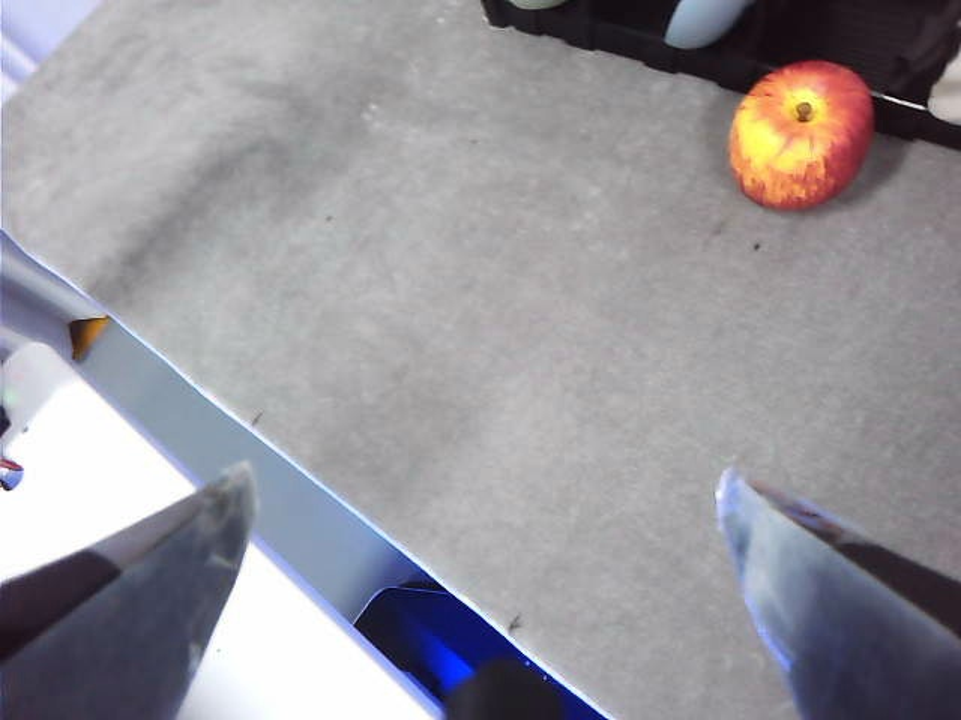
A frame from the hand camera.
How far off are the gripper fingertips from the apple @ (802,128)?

approx 29.4 cm

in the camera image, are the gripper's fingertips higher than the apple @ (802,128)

no

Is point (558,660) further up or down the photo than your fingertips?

down

